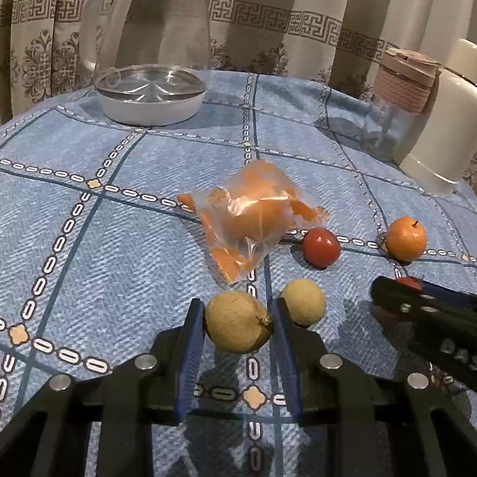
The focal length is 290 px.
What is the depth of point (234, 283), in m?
0.178
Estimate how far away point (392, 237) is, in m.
0.225
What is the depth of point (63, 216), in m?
0.177
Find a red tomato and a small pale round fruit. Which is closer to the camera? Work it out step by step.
Red tomato: at (320, 246), depth ≈ 19.6 cm
Small pale round fruit: at (305, 299), depth ≈ 15.8 cm
Depths: 15.8 < 19.6
Answer: small pale round fruit
